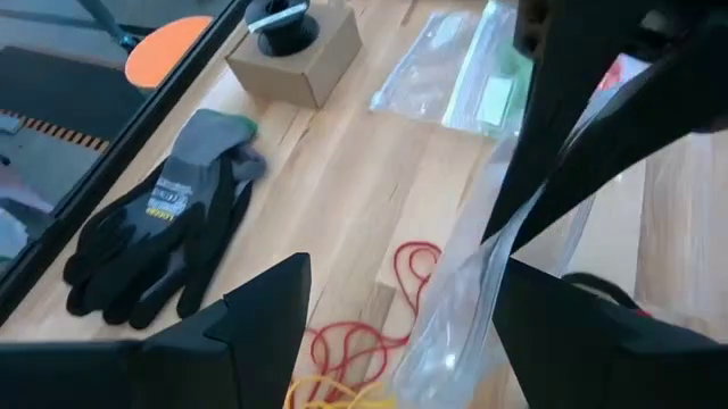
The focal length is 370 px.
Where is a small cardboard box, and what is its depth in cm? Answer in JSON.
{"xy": [297, 78], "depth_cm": 36.8}
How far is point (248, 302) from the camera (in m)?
0.071
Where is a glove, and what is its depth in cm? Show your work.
Position in the image: (152, 240)
Opposite edges: (114, 323), (214, 112)
Size in pixels = sqrt((214 - 114)^2 + (323 - 112)^2) = 233 px
Real size: about 21.8 cm
Depth = focal length * real size / size in pixels = 370 * 21.8 / 233 = 34.6 cm
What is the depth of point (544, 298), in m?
0.076
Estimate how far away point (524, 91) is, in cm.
32.1
